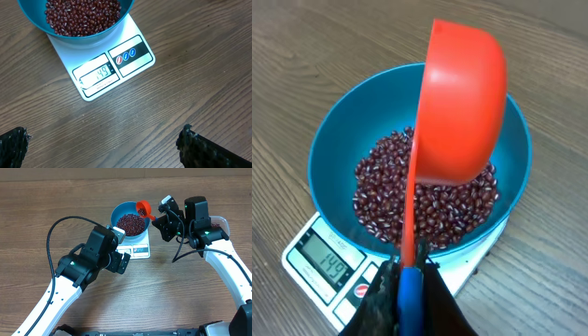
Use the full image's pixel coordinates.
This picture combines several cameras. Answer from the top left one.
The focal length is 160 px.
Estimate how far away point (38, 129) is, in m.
0.28
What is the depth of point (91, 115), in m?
0.29
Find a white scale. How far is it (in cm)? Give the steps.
Pixel: (116, 64)
Edge pixels: (67, 69), (139, 29)
Size in the image = sqrt((139 - 67)^2 + (69 - 29)^2) = 82 px
Real size ≈ 15.2 cm
Distance from the camera = focal length * real size / size in the image = 160 * 15.2 / 82 = 29.7 cm
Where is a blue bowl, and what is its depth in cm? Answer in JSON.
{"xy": [30, 12], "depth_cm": 22.6}
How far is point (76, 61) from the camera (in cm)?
28.5
